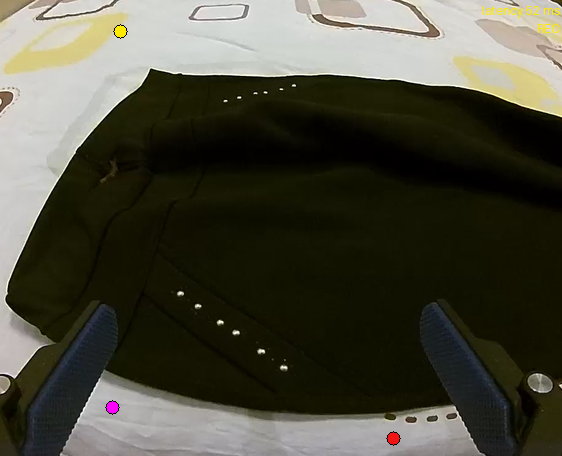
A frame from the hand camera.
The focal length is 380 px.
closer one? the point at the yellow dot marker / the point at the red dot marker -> The point at the red dot marker is nearer.
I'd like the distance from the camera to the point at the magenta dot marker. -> 188 millimetres from the camera.
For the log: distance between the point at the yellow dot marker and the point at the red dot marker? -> 709 millimetres or so.
